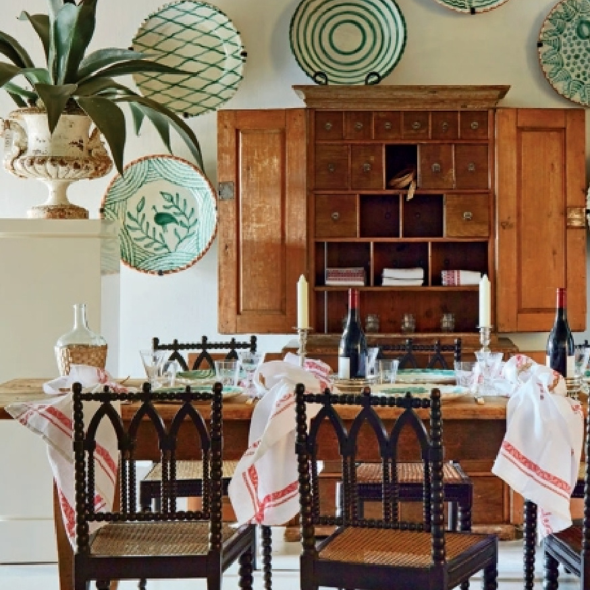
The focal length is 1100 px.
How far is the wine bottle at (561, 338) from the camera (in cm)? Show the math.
Edge pixels: (564, 288), (558, 373)
Real size ≈ 24.5 cm
Size in pixels = √((564 - 558)² + (373 - 288)²) = 85 px
Distance from the camera = focal length · real size / size in pixels = 1100 · 24.5 / 85 = 317.1 cm
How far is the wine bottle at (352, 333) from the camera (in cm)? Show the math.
Edge pixels: (354, 289), (351, 379)
Real size ≈ 26.8 cm
Size in pixels = √((354 - 351)² + (379 - 289)²) = 90 px
Distance from the camera = focal length · real size / size in pixels = 1100 · 26.8 / 90 = 327.6 cm
